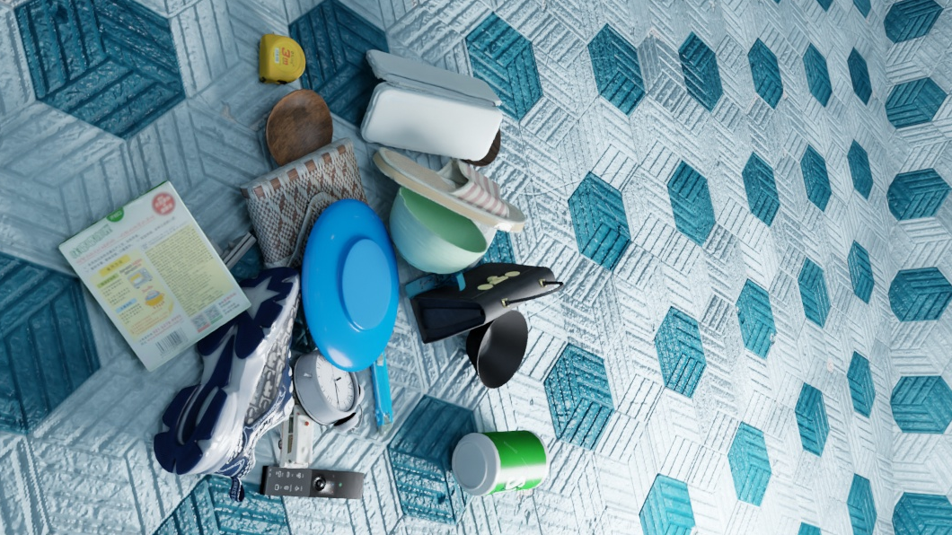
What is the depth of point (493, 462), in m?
1.171
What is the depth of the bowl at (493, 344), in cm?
124.8
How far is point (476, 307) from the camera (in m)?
1.150
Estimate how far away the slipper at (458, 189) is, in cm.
121.1
